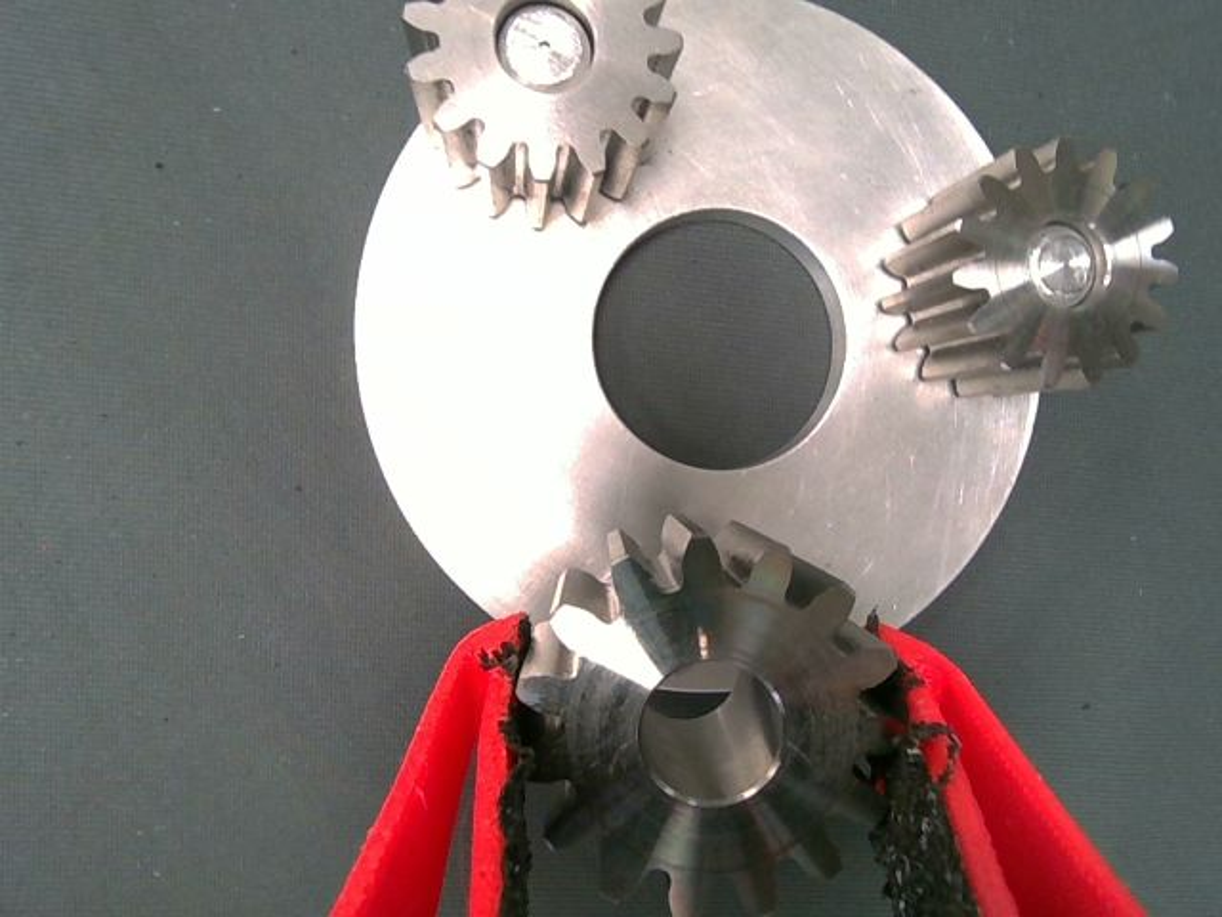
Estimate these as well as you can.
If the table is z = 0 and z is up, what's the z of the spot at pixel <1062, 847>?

3.7 inches

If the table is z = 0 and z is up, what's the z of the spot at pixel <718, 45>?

0.0 inches

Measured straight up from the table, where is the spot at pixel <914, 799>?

3.3 inches

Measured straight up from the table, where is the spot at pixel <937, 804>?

3.5 inches

